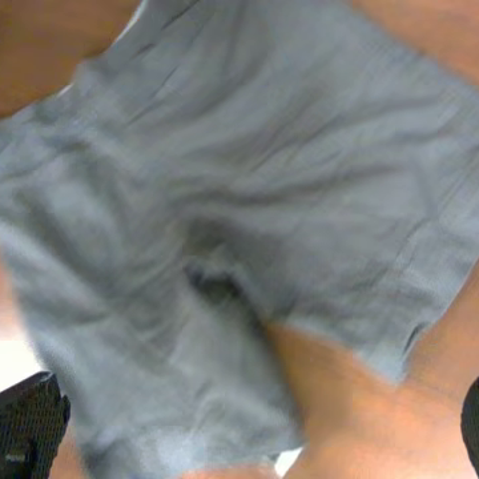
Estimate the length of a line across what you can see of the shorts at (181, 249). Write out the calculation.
Real size ≈ 56.4 cm
Edge pixels: (35, 345), (452, 74)
Apparent size = √((452 − 35)² + (345 − 74)²) = 497 px
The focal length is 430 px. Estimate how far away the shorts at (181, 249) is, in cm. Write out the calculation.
Distance = focal length × real size / apparent size = 430 × 56.4 / 497 = 48.8 cm
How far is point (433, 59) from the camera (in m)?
0.454
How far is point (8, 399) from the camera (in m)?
0.076
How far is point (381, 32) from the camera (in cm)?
47.1
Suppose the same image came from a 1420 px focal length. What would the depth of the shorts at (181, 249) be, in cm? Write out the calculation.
Distance = focal length × real size / apparent size = 1420 × 56.4 / 497 = 161.1 cm
